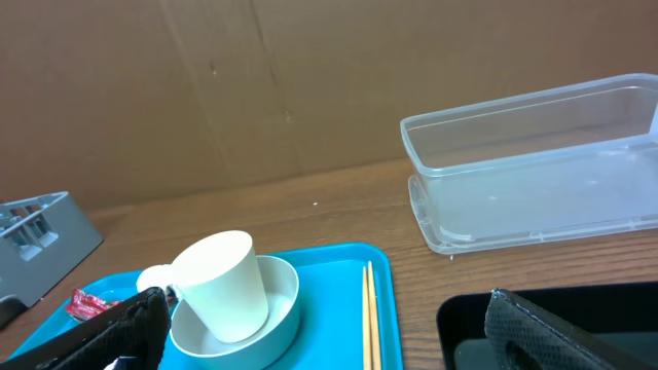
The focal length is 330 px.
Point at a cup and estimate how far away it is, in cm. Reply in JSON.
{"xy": [213, 271], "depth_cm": 28.5}
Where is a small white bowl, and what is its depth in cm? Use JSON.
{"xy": [250, 354], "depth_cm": 26.8}
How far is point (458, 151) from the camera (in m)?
0.483
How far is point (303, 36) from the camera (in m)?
0.539
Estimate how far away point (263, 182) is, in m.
0.675
